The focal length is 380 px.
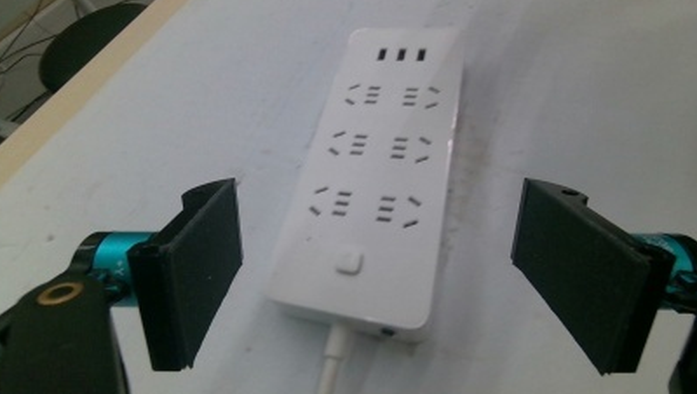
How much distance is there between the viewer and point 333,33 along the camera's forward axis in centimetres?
34.6

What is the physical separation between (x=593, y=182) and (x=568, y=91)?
0.08m

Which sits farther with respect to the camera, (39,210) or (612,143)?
(39,210)

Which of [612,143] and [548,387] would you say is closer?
[548,387]

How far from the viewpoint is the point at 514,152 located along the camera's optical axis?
24.6cm

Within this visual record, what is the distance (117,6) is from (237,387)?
110.0 cm

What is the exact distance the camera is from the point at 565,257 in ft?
0.29

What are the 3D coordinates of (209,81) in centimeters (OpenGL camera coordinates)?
(-12.6, 10.6, -34.2)

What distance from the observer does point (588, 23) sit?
0.30 metres

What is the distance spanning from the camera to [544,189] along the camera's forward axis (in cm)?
9.7

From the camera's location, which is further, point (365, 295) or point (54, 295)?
point (365, 295)

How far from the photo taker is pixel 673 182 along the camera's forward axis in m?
0.22

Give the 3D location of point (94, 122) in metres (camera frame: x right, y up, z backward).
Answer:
(-0.233, 0.068, -0.342)

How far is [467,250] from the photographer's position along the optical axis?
0.22 m

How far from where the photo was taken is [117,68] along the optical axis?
1.316 feet

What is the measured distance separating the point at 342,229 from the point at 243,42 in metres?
0.25

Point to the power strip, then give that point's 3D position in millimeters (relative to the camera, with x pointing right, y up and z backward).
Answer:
(375, 171), at (16, 15, -222)

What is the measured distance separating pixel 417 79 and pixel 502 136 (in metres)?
0.07
